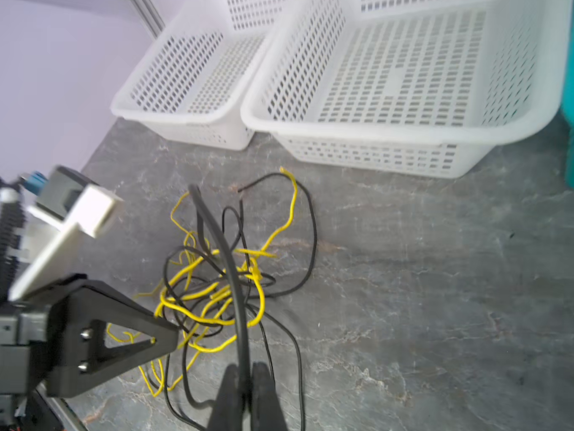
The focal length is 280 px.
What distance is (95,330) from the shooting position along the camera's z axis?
18.7 centimetres

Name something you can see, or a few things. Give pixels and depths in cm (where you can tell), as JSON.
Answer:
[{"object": "black cable", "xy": [235, 289]}, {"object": "counter", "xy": [448, 281], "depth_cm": 28.7}]

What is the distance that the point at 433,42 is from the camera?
0.42m

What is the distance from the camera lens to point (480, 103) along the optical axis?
352 millimetres

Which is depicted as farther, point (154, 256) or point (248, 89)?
point (154, 256)

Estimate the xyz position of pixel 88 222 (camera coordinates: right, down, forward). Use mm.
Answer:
(-138, 4, 179)

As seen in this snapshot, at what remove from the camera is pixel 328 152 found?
33.9 cm

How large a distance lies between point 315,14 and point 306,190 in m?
0.24

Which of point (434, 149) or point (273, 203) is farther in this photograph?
point (273, 203)

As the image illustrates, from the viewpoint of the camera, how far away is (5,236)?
6.18 inches

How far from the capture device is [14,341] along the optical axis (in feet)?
0.47

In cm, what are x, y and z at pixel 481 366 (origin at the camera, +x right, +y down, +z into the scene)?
(15.2, 11.3, 25.2)

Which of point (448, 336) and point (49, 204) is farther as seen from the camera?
point (448, 336)

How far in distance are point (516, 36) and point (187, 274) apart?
17.11 inches

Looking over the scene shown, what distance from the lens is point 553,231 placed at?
0.28 metres

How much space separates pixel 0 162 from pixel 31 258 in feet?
1.74

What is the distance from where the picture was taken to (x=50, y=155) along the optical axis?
0.56m

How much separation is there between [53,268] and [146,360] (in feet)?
0.30
